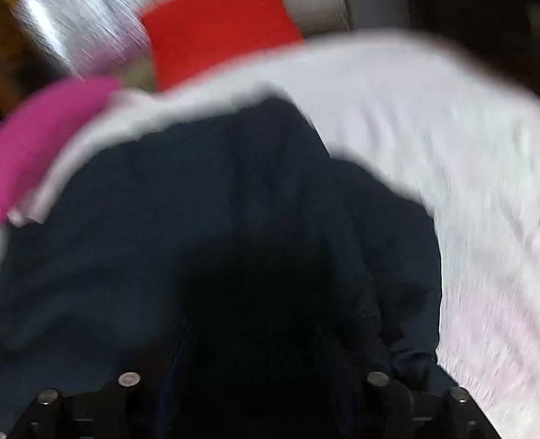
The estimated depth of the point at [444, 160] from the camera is 217 mm.
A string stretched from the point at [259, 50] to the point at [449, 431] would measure 712 mm.
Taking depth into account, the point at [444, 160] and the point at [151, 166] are 253 mm apart.
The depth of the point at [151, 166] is 226 mm.
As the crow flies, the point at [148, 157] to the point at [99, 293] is 128 mm.
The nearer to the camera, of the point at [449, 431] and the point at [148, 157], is the point at [449, 431].
